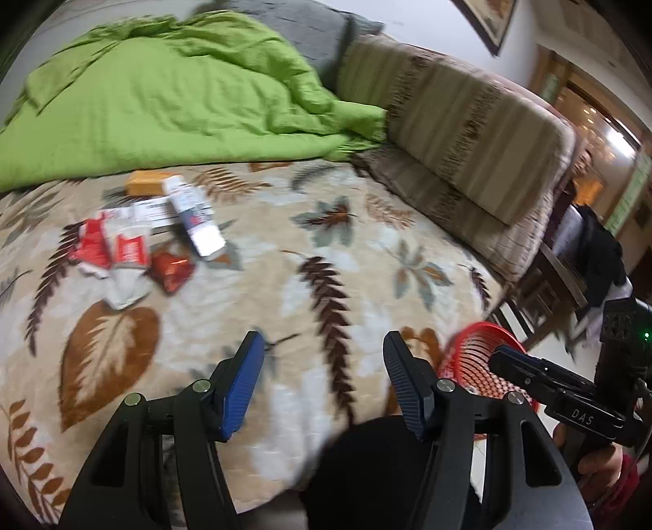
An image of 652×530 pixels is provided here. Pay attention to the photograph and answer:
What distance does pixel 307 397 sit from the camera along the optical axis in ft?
0.716

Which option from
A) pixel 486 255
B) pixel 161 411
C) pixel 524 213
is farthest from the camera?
pixel 486 255

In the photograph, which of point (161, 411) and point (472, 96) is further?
point (472, 96)

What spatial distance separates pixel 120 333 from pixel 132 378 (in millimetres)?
53

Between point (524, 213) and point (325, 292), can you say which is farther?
point (524, 213)

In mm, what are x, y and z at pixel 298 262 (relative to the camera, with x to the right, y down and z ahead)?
(-36, -13, 344)

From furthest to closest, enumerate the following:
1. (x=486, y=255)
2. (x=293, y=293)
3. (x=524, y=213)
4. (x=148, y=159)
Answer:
1. (x=486, y=255)
2. (x=524, y=213)
3. (x=148, y=159)
4. (x=293, y=293)

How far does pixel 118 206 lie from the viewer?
30.5 centimetres

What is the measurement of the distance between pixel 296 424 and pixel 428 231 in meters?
0.499

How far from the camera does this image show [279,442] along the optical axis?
182mm

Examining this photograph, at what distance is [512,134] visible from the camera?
383 mm

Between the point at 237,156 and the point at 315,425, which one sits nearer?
the point at 315,425

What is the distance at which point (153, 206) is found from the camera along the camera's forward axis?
28.9 centimetres

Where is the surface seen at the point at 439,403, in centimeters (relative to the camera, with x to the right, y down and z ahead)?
(3.6, 4.1, 6.5)

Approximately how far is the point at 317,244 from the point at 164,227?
0.764 feet

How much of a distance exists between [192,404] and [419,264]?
1.421 feet

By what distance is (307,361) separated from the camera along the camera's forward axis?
9.59 inches

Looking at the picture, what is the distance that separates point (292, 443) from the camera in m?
0.186

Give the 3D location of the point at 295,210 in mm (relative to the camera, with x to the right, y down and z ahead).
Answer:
(-52, -110, 440)

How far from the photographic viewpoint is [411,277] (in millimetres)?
401

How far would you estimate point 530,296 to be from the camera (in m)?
1.227

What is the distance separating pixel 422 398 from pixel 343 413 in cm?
18.5

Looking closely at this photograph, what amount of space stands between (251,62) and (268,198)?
49.2cm
